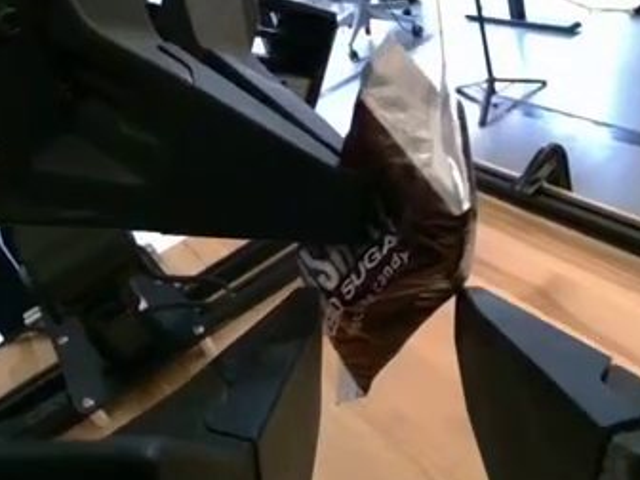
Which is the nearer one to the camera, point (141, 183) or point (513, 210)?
point (141, 183)

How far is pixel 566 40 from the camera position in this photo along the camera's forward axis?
2.903 metres

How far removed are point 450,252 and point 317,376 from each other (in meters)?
0.028

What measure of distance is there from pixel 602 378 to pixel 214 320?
53.6cm

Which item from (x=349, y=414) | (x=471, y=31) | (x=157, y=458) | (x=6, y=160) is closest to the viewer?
(x=157, y=458)

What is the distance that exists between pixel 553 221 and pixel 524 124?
198.5 cm

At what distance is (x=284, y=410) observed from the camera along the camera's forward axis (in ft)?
0.229

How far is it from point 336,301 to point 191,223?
0.030 metres

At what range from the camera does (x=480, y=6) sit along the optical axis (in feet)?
11.069

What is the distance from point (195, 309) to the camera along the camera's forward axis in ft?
1.899

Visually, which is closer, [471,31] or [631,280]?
[631,280]

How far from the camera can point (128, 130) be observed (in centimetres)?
11.5

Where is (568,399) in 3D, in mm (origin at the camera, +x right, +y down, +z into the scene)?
(27, 17, 66)

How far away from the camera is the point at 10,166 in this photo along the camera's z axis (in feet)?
0.390

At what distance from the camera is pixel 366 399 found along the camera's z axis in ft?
1.543

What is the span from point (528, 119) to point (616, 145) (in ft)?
1.359

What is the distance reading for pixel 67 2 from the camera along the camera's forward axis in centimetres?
10.7

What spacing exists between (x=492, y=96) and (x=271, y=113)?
2705 millimetres

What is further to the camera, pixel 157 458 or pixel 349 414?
pixel 349 414

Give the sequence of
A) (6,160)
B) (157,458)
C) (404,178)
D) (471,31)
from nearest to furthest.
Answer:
(157,458), (404,178), (6,160), (471,31)

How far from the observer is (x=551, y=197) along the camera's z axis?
0.568 metres

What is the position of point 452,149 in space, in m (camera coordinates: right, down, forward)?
(0.020, -0.014, 0.092)

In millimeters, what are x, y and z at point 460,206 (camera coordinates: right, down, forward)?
(21, -5, 92)
